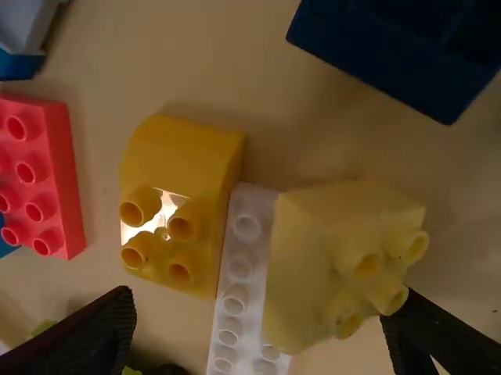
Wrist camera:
(1) How far laterally do the gripper fingers have to travel to be aligned with the white brick at pixel (243,269)? Answer in meters.
Solution: left: 0.005 m
(2) Relative to the claw's center line in the wrist camera, how far up or down is the white brick at pixel (243,269)? Answer in meters.
Solution: up: 0.006 m
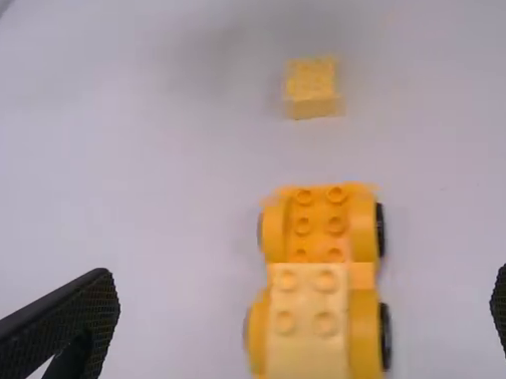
(3) How far laterally do the gripper fingers have to travel to be aligned with the loose block at pixel (313,88)? Answer in meters.
Solution: right: 0.006 m
(4) Relative to the claw's center line in the wrist camera, how far up or down is the pale yellow block at pixel (306,328)?
A) up: 0.057 m
B) down: 0.057 m
Solution: B
